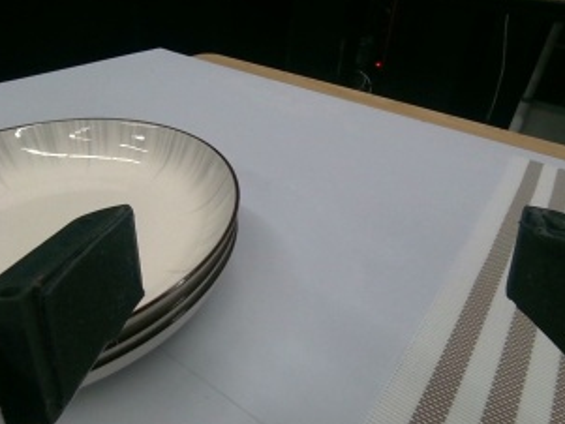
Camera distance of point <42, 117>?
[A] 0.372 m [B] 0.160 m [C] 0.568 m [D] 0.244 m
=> A
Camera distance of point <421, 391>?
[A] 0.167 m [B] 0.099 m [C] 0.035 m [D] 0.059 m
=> A
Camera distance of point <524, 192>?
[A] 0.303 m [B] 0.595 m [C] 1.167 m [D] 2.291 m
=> A
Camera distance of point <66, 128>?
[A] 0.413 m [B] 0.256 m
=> B
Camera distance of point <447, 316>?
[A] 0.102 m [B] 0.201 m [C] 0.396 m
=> B
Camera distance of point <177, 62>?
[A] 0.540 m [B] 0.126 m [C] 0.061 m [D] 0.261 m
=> A
